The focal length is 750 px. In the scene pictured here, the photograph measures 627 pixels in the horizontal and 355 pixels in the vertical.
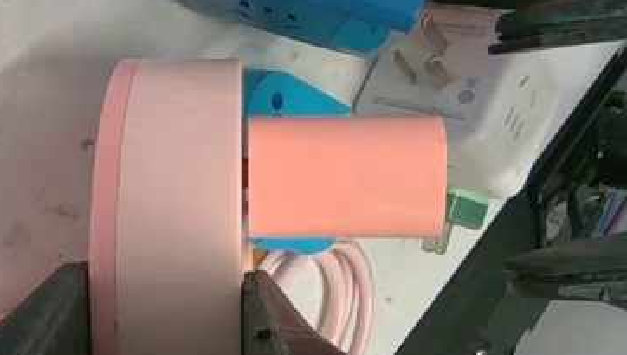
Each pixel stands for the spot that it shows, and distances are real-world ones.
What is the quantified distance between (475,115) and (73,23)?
0.502 feet

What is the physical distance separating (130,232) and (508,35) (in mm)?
100

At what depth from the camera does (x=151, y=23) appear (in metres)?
0.220

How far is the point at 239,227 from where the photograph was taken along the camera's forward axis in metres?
0.136

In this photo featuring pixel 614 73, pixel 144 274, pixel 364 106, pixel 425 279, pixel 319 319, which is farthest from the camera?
pixel 614 73

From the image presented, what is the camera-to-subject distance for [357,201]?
16.2 cm

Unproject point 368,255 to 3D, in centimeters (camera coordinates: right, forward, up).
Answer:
(2.4, 35.6, -3.6)

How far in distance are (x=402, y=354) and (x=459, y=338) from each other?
0.209 ft

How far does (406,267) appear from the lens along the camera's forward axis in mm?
389

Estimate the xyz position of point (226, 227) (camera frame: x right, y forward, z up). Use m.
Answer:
(-0.016, 0.135, -0.009)

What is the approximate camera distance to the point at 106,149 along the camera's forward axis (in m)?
0.139

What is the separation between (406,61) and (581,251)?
0.131 metres

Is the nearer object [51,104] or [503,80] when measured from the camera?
[51,104]

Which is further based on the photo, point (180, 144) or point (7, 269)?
point (7, 269)

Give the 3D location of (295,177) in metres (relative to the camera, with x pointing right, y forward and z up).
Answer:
(-0.004, 0.160, 0.000)

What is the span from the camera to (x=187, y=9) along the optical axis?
0.230 meters

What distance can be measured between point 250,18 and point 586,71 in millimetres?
365

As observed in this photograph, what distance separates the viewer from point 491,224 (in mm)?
459

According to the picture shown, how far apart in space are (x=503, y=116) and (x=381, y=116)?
135 millimetres

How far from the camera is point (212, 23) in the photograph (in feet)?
0.789

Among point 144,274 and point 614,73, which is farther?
point 614,73

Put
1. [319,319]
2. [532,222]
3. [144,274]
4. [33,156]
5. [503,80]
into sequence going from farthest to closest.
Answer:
[532,222]
[319,319]
[503,80]
[33,156]
[144,274]

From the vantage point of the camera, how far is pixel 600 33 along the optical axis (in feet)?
0.587
